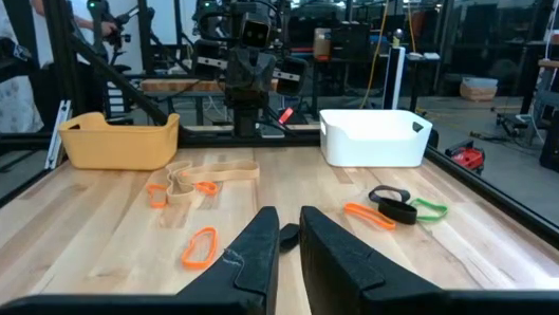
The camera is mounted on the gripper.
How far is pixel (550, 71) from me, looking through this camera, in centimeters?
Pixel (550, 71) sits about 349 centimetres away.
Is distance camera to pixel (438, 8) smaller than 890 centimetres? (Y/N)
Y.
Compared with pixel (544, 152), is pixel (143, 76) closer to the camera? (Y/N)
Y.
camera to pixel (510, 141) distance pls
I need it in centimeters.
Approximately 368 centimetres.
